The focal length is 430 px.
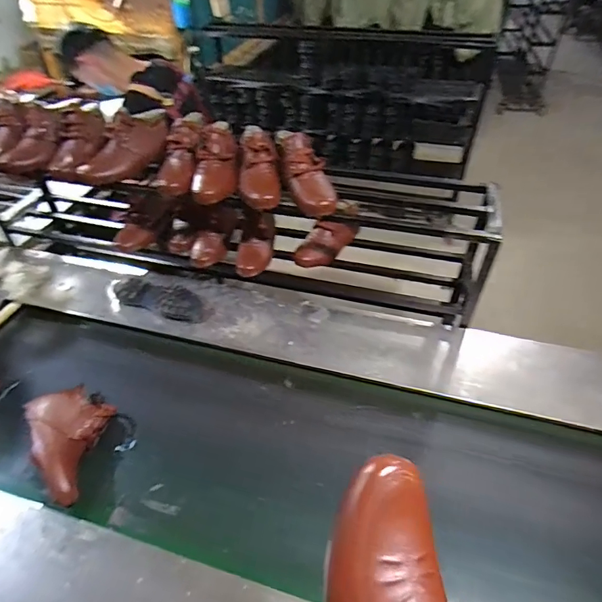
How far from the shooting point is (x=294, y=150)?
104.6 cm

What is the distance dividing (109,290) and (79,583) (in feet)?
2.452

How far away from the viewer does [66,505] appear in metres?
0.853

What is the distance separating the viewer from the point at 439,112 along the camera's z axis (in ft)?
8.153

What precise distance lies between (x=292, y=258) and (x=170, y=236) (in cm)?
39.0

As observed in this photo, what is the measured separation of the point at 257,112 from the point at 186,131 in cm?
157.9

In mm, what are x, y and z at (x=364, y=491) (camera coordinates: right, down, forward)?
(57, 170, 384)

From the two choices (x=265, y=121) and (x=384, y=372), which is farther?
(x=265, y=121)

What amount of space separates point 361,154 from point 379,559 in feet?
8.827

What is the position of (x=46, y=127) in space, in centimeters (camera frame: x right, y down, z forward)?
(-73.2, -49.9, 123.9)

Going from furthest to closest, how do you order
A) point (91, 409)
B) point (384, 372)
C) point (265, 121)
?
point (265, 121) → point (384, 372) → point (91, 409)

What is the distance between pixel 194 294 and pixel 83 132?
1.829ft

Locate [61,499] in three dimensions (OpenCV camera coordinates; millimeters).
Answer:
(-476, 395, 855)

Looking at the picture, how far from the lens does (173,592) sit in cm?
78.9

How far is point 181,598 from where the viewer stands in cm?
78.2

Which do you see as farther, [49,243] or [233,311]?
[49,243]

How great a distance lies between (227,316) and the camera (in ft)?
3.970

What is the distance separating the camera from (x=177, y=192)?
1.121 metres

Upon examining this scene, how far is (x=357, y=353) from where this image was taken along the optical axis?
1136 millimetres

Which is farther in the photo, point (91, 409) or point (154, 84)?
point (154, 84)

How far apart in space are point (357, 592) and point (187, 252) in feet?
3.555

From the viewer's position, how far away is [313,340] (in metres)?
1.148

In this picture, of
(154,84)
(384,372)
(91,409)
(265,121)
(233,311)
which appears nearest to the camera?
(91,409)
